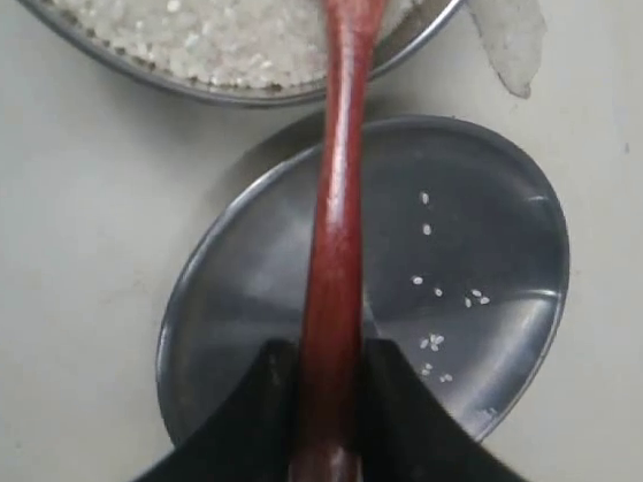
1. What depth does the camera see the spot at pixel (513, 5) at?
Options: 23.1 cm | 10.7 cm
23.1 cm
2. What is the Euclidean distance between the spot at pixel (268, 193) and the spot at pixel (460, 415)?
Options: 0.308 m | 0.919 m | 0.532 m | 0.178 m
0.178 m
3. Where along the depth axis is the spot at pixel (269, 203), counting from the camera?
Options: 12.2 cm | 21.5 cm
21.5 cm
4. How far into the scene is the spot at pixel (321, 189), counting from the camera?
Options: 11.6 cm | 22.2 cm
11.6 cm
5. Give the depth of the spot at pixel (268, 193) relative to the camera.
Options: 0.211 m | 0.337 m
0.211 m
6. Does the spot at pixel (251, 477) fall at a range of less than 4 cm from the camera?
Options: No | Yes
No
